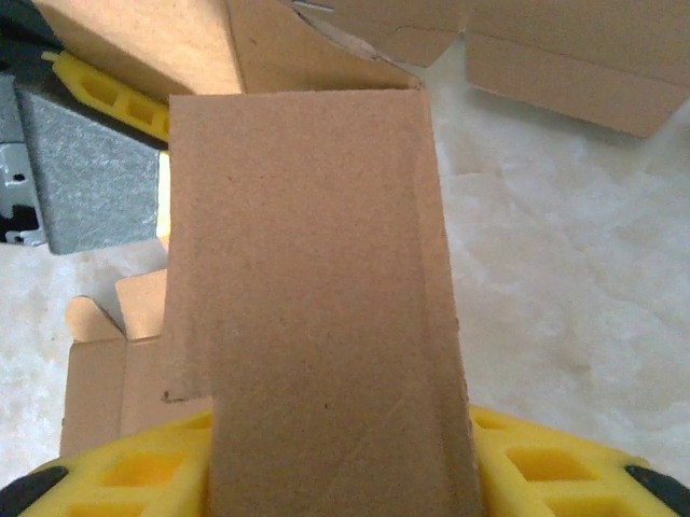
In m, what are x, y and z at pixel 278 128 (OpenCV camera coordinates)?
(-0.012, -0.024, 0.075)

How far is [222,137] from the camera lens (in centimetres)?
7.5

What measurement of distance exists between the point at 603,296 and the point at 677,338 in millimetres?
43

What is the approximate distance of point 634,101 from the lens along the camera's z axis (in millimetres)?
263

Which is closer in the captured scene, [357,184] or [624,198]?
[357,184]

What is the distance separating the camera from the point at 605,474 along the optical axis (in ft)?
0.202

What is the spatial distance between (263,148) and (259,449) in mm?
49

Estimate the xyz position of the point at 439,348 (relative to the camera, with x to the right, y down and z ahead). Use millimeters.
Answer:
(15, 13, 66)

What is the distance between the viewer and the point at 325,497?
6.0 cm

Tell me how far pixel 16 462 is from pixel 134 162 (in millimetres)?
321

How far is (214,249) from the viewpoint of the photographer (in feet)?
0.226

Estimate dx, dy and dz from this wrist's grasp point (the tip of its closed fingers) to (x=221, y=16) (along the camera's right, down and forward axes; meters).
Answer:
(-0.030, -0.095, 0.008)

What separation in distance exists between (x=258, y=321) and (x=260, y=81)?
0.231ft

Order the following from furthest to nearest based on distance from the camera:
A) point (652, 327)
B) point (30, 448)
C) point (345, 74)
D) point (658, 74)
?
point (30, 448) → point (658, 74) → point (652, 327) → point (345, 74)

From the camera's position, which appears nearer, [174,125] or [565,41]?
[174,125]

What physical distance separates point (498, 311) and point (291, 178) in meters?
0.220

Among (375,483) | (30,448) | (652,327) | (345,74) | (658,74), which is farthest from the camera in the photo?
(30,448)

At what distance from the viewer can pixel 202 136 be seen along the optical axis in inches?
2.94

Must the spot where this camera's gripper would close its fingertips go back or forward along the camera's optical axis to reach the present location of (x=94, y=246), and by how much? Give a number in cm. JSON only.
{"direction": "forward", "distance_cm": 4.6}

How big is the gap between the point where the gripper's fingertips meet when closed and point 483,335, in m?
0.187

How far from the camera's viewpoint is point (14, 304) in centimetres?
34.5

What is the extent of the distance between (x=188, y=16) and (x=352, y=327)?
9.1 cm

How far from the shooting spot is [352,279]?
68 mm

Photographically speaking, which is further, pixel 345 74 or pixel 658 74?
pixel 658 74

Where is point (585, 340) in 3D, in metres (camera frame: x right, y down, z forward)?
(0.141, 0.046, 0.247)

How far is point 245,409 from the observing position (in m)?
0.063

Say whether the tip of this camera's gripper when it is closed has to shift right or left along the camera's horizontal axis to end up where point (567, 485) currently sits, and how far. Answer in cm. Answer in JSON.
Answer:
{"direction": "right", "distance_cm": 3.1}
